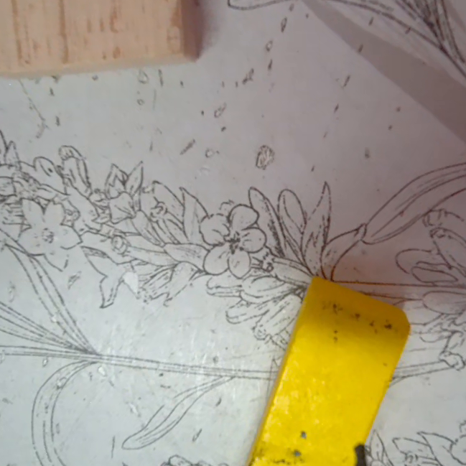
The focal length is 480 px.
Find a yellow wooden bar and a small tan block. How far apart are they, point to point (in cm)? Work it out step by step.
Yellow wooden bar: at (352, 330), depth: about 13.7 cm
Small tan block: at (74, 7), depth: about 13.2 cm
Difference across the image: about 11.3 cm
Depth difference = 13.7 - 13.2 = 0.5 cm
Distance = sqrt(difference across the image^2 + depth difference^2) = sqrt(11.3^2 + 0.5^2) = 11.3 cm
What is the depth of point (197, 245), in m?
0.15
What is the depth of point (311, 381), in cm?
14.2
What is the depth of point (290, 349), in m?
0.14
